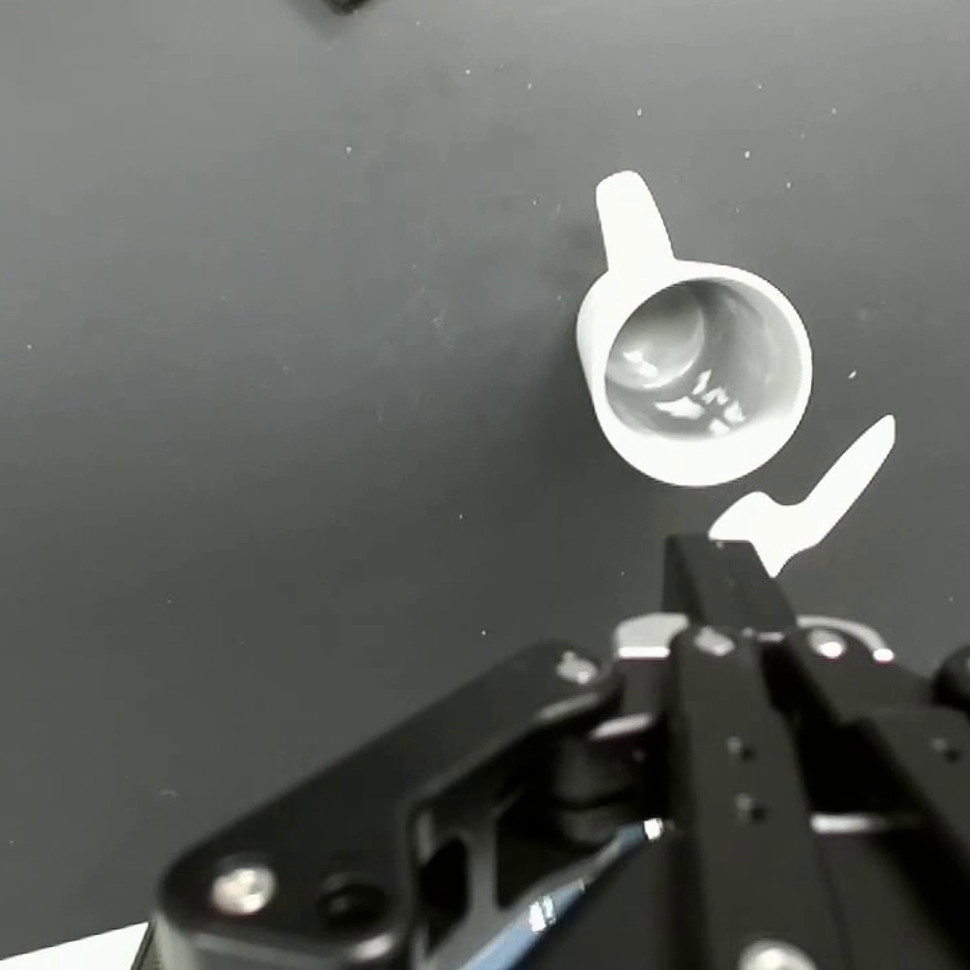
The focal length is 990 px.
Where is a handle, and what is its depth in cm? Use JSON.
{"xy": [633, 231], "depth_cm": 38.8}
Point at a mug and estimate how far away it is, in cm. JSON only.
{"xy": [693, 341], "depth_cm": 49.7}
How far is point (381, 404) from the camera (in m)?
0.503
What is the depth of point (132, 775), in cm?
55.9
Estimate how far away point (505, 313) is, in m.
0.493
